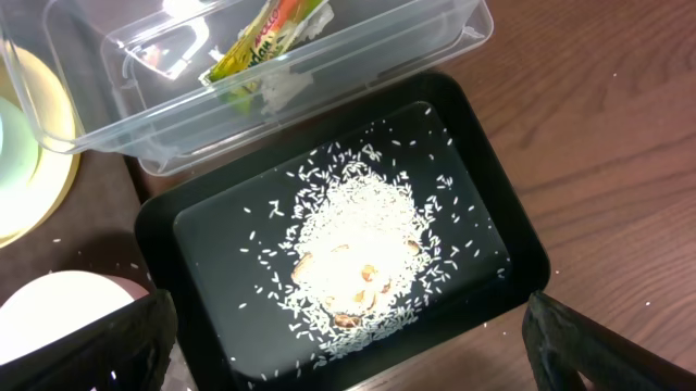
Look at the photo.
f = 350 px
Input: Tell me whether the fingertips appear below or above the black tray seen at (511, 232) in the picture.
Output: below
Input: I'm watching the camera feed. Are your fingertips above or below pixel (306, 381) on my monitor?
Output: above
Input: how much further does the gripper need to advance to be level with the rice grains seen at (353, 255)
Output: 17.3 centimeters
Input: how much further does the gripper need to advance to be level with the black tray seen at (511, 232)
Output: 17.1 centimeters
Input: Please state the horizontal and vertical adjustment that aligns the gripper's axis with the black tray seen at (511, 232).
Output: right 13.2 centimeters, down 7.3 centimeters
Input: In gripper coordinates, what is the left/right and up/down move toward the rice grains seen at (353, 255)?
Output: right 0.6 centimeters, down 9.6 centimeters
